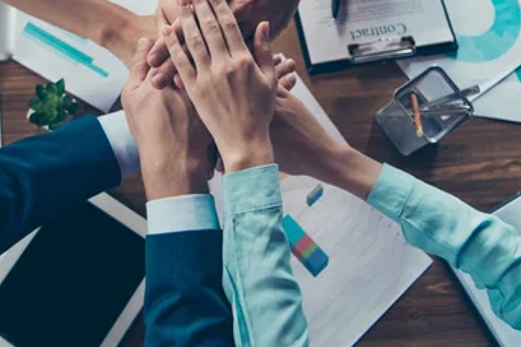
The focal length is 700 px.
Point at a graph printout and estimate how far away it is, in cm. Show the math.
Location: (340, 253)
Edges: (294, 90), (364, 332)
Apparent size = sqrt((364 - 294)**2 + (332 - 90)**2) = 252 px
Real size ~ 32.7 cm
Distance from the camera = focal length * real size / apparent size = 700 * 32.7 / 252 = 90.8 cm
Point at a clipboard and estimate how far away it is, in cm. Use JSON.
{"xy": [370, 43], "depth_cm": 98.1}
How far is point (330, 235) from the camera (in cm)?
92.2
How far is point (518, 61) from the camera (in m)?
0.99
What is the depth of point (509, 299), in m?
0.83
